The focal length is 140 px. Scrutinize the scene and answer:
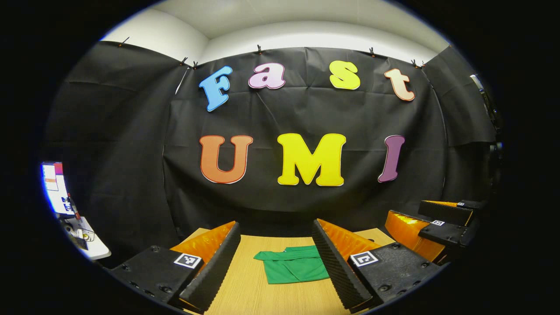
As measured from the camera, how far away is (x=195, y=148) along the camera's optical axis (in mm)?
603

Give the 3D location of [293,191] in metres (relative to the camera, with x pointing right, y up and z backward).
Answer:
(0.060, -0.165, -0.615)

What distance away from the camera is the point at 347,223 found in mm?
610

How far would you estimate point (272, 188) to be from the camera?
24.13 inches

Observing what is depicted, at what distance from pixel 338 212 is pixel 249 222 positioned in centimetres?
44.8

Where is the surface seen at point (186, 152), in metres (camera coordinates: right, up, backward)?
(-0.481, 0.041, -0.601)

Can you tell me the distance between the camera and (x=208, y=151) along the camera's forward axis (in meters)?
0.606

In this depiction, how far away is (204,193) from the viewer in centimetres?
61.6

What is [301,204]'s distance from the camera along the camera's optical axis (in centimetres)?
61.5

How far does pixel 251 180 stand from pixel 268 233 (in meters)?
0.332

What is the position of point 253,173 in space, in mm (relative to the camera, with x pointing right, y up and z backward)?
(-120, -72, -608)

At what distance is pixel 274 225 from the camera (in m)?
0.620

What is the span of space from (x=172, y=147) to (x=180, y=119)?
0.592 feet

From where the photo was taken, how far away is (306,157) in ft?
1.944

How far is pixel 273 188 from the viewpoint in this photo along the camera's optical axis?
0.613 metres
